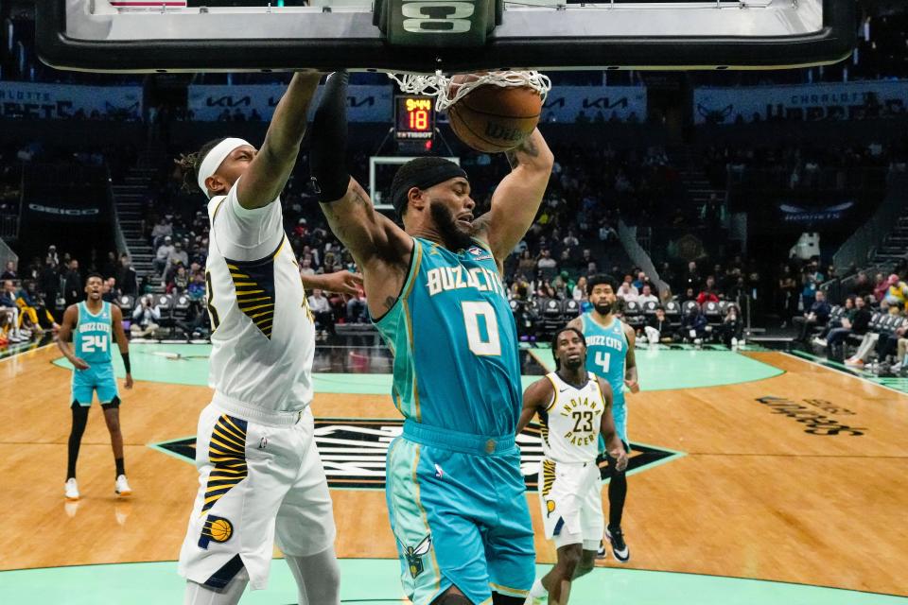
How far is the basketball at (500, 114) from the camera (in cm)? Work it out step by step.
Opposite edges: (447, 114), (540, 114)
Real span ≈ 31.5 cm
Apparent span = 540 - 447 = 93 px
Focal length ≈ 990 px
Distance from the camera = focal length × real span / apparent span = 990 × 31.5 / 93 = 335.3 cm
